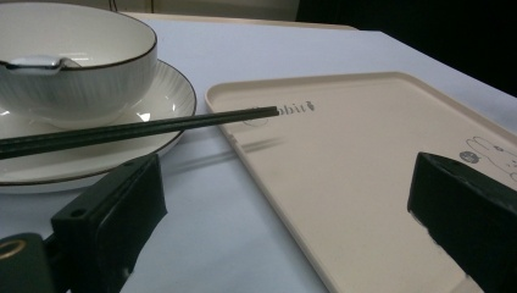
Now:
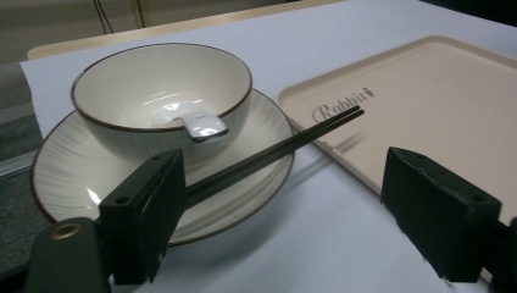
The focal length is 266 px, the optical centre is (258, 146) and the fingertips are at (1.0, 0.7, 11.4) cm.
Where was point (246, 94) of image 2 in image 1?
[138, 57]
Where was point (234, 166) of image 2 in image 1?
[94, 129]
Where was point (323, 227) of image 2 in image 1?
[192, 215]
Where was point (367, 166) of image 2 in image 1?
[268, 170]
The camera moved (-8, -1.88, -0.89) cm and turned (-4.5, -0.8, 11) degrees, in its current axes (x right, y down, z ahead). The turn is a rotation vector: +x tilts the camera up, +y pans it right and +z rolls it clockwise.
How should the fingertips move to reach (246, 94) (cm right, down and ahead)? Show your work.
Match in image 1: (138, 57)
Lens distortion: small
Without the rotation = (138, 57) rotated by (4.5, 0.8, -11) degrees = (122, 59)
Parallax in x = 122 - 246 = -124 px
Pixels from centre = 122 - 258 = -136 px
Depth = (focal length * move right - pixels from centre * move ahead) / parallax = (266 * (-8) - (-136) * (-0.89)) / (-124) = (-2128 - 121.04) / (-124) = -2249.04 / (-124) = 18.1 cm
Right of the camera = (x - centre x) * depth / focal length = (246 - 258) * 18.1 / 266 = -0.8 cm
Down from the camera = (y - centre y) * depth / focal length = (94 - 146) * 18.1 / 266 = -3.5 cm
From the fingertips = (right, down, depth) - fingertips = (-0.8, -3.5, 18.1) - (1.0, 0.7, 11.4) = (-1.8, -4.2, 6.7) cm
Is that point where the fingertips would close? no
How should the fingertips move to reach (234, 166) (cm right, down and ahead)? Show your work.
Match in image 1: (94, 129)
Lens distortion: small
Without the rotation = (94, 129) rotated by (4.5, 0.8, -11) degrees = (96, 139)
Parallax in x = 96 - 234 = -138 px
Pixels from centre = 96 - 258 = -162 px
Depth = (focal length * move right - pixels from centre * move ahead) / parallax = (266 * (-8) - (-162) * (-0.89)) / (-138) = (-2128 - 144.18) / (-138) = -2272.18 / (-138) = 16.5 cm
Right of the camera = (x - centre x) * depth / focal length = (234 - 258) * 16.5 / 266 = -1.5 cm
Down from the camera = (y - centre y) * depth / focal length = (166 - 146) * 16.5 / 266 = 1.2 cm
From the fingertips = (right, down, depth) - fingertips = (-1.5, 1.2, 16.5) - (1.0, 0.7, 11.4) = (-2.5, 0.5, 5.1) cm
Is that point where the fingertips would close? no
